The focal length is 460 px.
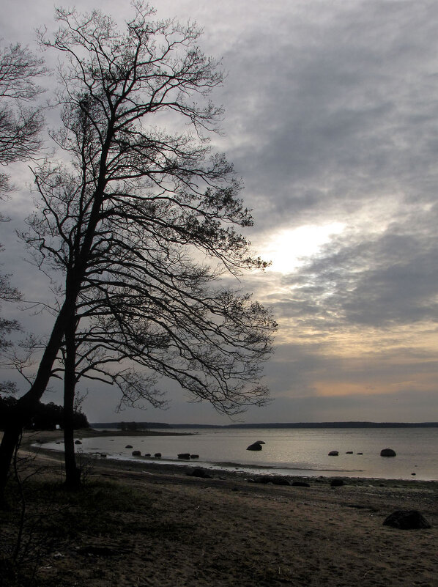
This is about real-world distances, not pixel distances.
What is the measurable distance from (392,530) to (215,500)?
16.1 feet

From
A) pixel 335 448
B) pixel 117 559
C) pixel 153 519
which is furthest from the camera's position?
pixel 335 448

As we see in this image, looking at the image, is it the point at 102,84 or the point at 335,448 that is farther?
the point at 335,448

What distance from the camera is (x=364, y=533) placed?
9820 millimetres

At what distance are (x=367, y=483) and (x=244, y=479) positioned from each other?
8111mm

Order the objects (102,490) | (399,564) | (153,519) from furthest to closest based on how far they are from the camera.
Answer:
(102,490)
(153,519)
(399,564)

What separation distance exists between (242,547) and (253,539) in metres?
0.67

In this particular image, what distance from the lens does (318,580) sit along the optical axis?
6.48 meters

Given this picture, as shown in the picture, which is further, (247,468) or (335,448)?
(335,448)

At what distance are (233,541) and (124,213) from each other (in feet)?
21.6

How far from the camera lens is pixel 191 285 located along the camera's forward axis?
9469mm

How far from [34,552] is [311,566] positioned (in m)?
4.09

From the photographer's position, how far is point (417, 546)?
882 centimetres

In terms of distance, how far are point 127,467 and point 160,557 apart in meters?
26.8

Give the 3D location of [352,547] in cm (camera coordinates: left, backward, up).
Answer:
(-246, -851, -466)

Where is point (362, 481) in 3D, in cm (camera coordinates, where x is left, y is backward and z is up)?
(-921, -2978, -1211)

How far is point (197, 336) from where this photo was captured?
930cm

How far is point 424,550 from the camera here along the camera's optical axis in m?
8.47

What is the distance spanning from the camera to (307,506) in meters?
13.6

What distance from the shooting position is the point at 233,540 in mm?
8383

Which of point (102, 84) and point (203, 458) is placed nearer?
point (102, 84)

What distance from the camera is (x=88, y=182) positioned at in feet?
35.0

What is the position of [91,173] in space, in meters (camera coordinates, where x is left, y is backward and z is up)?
(2.98, -10.78, 2.80)
